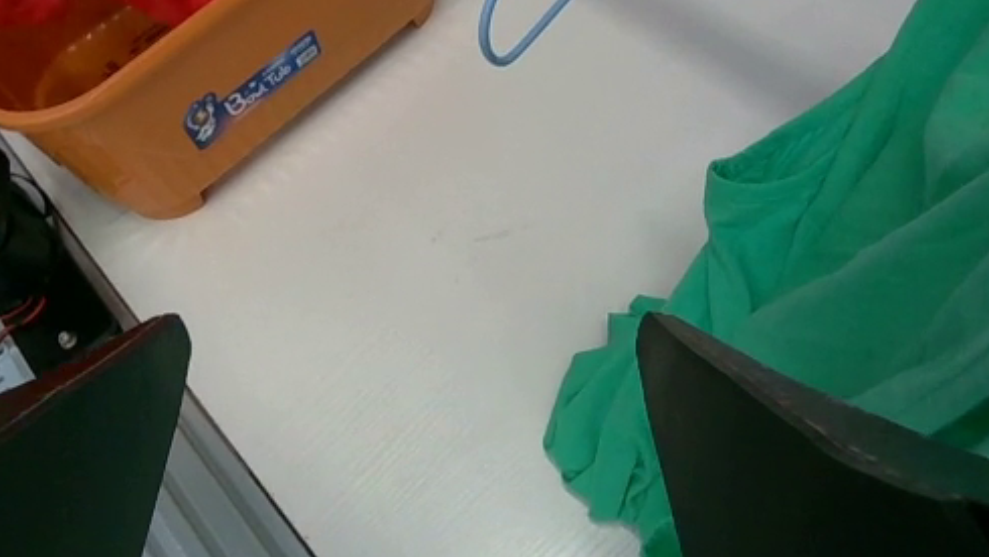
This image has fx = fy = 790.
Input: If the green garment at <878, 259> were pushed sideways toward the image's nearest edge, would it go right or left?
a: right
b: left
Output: a
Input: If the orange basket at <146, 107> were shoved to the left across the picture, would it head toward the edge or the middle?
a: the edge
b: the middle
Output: a
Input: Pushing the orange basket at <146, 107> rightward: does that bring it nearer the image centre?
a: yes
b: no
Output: a
